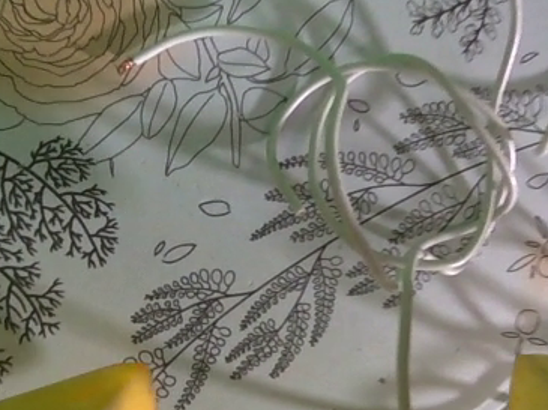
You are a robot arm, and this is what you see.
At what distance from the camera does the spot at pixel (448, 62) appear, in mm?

Its depth is about 119 mm.

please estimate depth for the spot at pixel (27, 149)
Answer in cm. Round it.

Maybe 10 cm.

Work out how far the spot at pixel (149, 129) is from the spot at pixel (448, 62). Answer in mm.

Approximately 62 mm.

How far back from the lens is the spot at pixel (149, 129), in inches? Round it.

4 in.

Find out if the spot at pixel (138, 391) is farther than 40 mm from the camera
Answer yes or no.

yes

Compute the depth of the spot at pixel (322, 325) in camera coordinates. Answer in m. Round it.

That's 0.11 m.

